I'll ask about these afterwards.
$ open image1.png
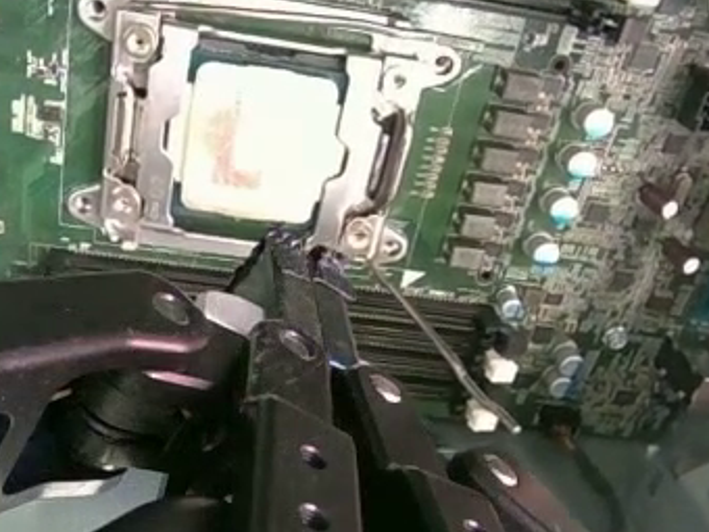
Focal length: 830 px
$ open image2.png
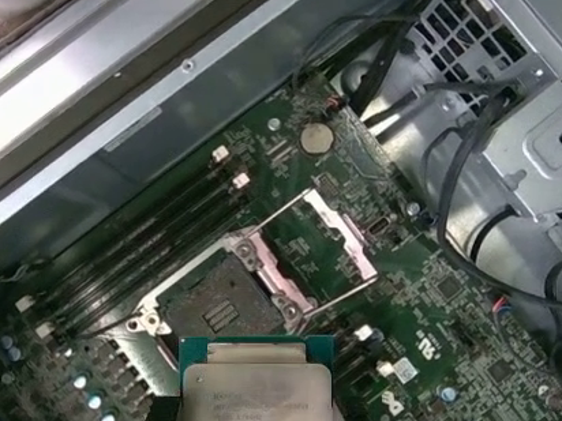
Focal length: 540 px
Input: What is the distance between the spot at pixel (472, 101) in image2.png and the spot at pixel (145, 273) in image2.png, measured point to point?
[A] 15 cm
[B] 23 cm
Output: B
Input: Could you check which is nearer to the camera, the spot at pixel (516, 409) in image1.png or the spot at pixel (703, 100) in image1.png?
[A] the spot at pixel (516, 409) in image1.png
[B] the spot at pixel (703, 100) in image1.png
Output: B
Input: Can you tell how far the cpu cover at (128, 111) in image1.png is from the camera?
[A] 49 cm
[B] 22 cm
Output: B
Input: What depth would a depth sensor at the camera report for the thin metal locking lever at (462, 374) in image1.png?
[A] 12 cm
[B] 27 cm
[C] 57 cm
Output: B
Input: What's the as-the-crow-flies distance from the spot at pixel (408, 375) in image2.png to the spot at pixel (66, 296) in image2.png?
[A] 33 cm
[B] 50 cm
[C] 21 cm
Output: C
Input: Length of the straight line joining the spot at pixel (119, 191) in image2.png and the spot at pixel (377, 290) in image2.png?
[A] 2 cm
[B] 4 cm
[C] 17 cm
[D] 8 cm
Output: C
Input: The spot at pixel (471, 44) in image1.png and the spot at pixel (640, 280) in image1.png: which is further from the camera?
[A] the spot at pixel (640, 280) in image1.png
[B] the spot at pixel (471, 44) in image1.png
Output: A
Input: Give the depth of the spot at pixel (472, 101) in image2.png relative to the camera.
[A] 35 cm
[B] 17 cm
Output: A
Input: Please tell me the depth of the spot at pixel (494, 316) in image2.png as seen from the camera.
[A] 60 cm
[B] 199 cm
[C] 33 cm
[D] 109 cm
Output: C
